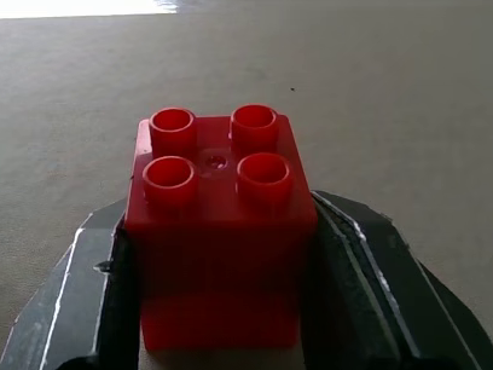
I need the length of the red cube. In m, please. 0.045
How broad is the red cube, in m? 0.029
